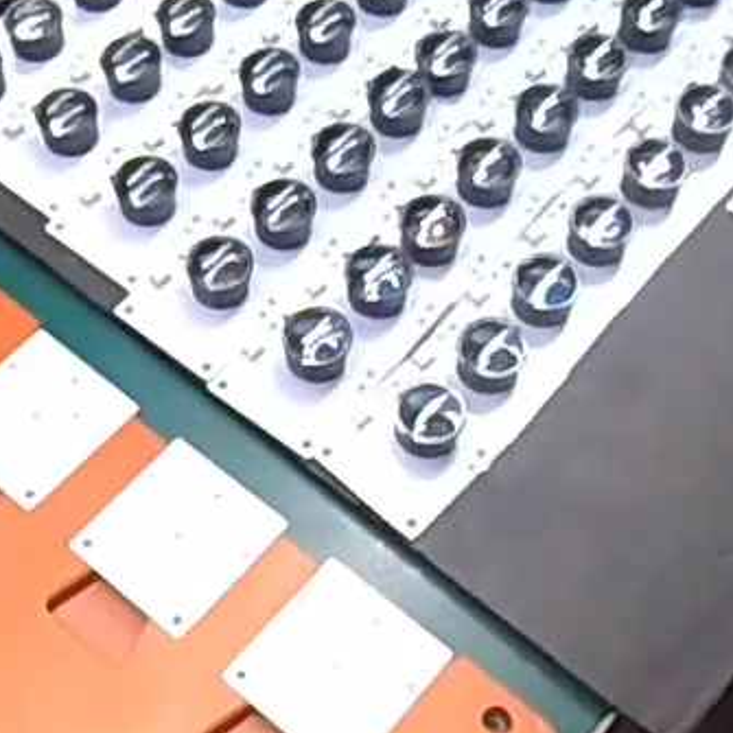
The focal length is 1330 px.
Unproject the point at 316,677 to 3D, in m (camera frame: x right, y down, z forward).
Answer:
(-0.014, 0.085, 0.362)

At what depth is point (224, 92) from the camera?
506mm

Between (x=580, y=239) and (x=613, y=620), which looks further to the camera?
(x=580, y=239)

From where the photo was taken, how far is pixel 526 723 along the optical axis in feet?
1.182

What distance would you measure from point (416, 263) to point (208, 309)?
0.242ft

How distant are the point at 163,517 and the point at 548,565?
0.121 m

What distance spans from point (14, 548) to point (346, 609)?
9.8 centimetres

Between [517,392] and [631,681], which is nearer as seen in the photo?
[631,681]

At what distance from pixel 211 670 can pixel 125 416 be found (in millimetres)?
84

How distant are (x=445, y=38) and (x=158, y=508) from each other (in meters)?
0.225

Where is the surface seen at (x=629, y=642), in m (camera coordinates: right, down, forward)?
(0.078, 0.083, 0.405)

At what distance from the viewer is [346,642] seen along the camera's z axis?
36.8cm

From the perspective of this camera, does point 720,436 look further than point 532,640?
Yes

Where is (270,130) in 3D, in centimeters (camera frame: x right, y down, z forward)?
(-3.6, -8.8, 50.1)

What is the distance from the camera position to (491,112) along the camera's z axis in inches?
20.00

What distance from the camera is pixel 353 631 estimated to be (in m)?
0.370

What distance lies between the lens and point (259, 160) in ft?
1.615

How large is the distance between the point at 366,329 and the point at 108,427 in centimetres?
10.2

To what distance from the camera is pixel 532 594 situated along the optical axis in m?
0.412

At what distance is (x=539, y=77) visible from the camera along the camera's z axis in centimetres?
52.2

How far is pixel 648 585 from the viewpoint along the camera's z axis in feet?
1.372
